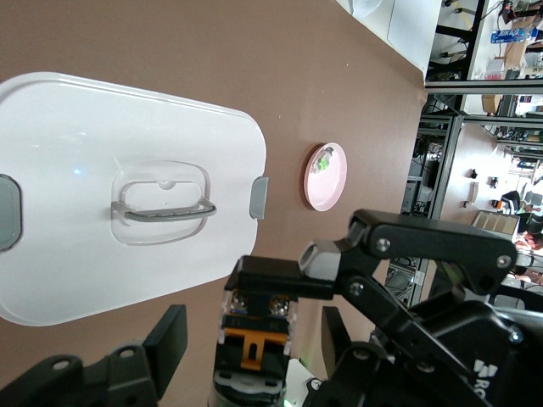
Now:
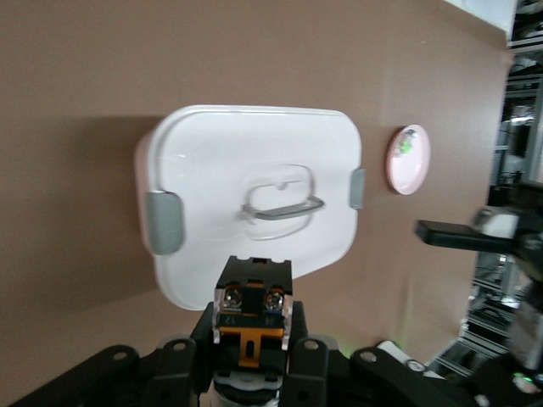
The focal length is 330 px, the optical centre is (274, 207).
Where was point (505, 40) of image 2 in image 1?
[422, 79]
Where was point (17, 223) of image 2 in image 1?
out of view
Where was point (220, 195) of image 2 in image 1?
[80, 186]
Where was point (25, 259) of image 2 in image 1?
out of view
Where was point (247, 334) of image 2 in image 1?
moved
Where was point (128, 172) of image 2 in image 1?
out of view
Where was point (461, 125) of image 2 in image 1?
[378, 150]
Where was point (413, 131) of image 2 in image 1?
[332, 149]
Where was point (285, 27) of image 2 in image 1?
[202, 18]
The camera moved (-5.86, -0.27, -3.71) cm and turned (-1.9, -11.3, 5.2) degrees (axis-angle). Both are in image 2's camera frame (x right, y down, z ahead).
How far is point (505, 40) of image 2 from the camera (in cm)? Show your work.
Match in image 1: (422, 79)
Lens distortion: small
Corrected for the turn = (422, 79) rotated by (1.9, 11.3, -5.2) degrees = (497, 32)
Disparity in x = 497 - 505 = -8 px, too small to triangulate
Estimated depth: about 115.2 cm
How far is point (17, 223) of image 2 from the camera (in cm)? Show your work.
Match in image 1: out of view, so can't triangulate
Estimated depth: about 38.5 cm
